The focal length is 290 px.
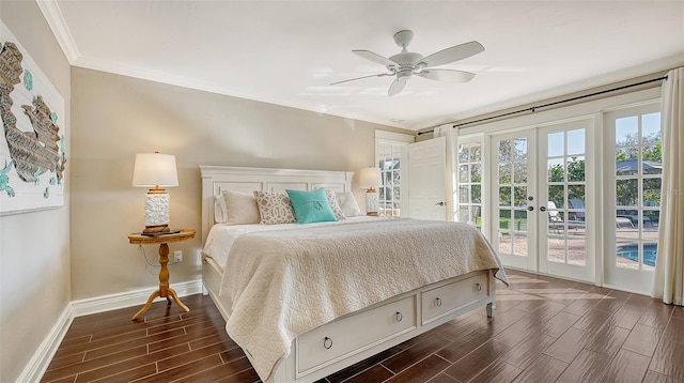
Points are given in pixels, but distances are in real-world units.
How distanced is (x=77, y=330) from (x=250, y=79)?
2670 mm

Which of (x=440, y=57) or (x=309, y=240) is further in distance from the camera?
(x=440, y=57)

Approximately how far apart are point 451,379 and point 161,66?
3.47 m

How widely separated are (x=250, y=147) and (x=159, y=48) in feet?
4.42

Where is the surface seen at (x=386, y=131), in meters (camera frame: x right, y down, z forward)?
(0.75, -1.02, 4.88)

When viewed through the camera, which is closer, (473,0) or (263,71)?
(473,0)

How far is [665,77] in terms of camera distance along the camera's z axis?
275 centimetres

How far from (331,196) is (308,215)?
2.00 feet

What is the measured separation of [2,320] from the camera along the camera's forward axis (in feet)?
4.32

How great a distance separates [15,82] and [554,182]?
4.83 meters

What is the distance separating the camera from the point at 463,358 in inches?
73.6

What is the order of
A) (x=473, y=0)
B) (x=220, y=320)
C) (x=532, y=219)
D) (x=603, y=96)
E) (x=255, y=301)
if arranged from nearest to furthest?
1. (x=255, y=301)
2. (x=473, y=0)
3. (x=220, y=320)
4. (x=603, y=96)
5. (x=532, y=219)

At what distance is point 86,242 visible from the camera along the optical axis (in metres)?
2.59

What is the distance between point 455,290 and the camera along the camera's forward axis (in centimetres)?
221

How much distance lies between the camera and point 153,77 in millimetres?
2908

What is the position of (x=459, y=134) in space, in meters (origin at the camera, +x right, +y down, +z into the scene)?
(1.84, -0.90, 4.53)

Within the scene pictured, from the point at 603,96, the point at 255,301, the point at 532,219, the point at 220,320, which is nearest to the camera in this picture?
the point at 255,301

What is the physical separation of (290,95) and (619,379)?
3712 mm

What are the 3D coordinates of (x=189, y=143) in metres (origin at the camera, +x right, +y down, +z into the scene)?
(-1.65, -0.52, 3.13)

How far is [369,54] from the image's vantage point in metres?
2.00

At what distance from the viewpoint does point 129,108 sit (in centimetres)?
281

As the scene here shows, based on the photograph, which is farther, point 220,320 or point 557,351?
point 220,320

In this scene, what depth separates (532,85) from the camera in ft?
11.0
